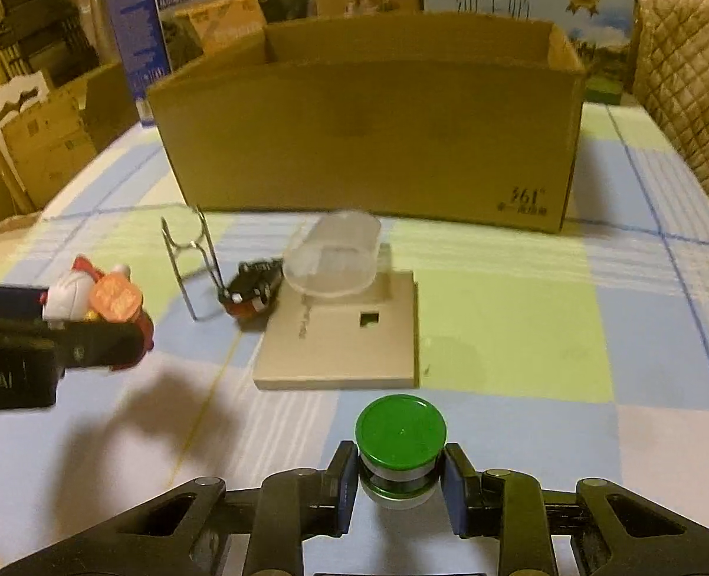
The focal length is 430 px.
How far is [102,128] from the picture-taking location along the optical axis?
107.9 centimetres

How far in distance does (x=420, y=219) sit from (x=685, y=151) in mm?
556

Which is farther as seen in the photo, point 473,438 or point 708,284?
point 708,284

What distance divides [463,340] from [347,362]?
6.7 cm

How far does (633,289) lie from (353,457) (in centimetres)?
23.7

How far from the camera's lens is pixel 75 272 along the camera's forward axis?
0.591 feet

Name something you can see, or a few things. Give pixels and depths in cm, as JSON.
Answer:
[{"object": "green cap", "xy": [400, 425], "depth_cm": 12.4}]

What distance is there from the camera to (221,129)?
12.82 inches

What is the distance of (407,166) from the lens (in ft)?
1.004

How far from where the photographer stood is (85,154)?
1071mm

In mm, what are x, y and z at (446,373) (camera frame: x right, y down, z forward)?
(49, 45, 228)

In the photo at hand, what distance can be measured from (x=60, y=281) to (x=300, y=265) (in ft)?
0.442

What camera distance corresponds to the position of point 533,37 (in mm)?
373

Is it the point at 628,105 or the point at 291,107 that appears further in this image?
the point at 628,105

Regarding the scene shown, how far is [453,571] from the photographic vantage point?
150 millimetres

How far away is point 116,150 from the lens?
1.936ft

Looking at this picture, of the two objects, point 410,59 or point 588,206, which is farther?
point 588,206

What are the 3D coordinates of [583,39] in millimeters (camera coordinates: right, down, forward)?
(277, -332, 445)
